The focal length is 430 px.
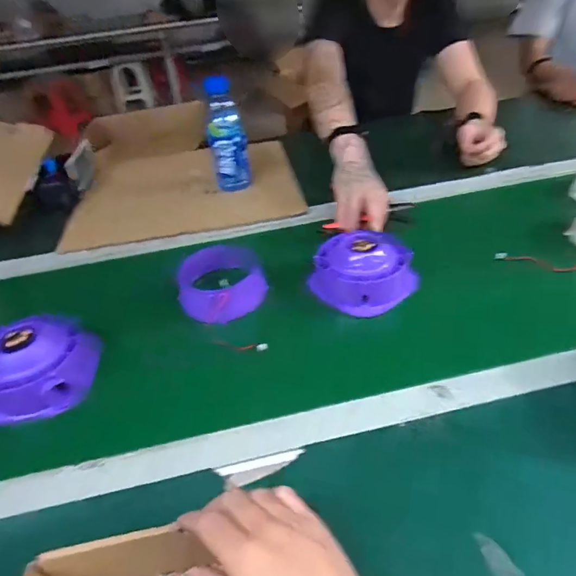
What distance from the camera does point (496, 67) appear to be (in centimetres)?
153.5

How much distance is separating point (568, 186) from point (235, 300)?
0.658 meters

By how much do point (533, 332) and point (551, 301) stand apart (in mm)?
54

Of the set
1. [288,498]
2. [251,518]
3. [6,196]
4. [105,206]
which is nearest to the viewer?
[251,518]

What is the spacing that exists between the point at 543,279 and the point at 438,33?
80.0 cm

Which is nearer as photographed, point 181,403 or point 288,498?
point 288,498

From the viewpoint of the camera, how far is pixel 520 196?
2.628 ft

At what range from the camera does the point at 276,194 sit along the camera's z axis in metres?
0.980

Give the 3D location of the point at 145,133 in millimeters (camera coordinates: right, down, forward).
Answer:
(-481, -522, 1461)

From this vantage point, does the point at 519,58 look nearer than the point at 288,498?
No

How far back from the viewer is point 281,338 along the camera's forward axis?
76.2cm

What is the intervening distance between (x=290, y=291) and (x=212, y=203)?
31.0 cm

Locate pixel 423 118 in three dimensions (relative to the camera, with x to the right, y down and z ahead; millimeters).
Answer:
(365, -457, 1159)

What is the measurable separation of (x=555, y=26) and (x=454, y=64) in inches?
22.73

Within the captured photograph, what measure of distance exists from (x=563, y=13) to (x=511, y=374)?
1441 mm

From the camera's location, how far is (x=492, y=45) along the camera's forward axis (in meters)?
1.512

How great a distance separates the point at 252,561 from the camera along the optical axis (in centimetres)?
26.1

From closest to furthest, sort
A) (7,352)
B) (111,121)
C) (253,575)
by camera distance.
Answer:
1. (253,575)
2. (7,352)
3. (111,121)

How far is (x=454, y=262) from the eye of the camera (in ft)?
2.395

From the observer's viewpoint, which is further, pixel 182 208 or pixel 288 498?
pixel 182 208

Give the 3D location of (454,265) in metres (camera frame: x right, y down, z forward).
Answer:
(0.281, -0.037, 0.729)

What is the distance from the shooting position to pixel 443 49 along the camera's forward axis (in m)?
1.132

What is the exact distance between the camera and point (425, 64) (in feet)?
3.771
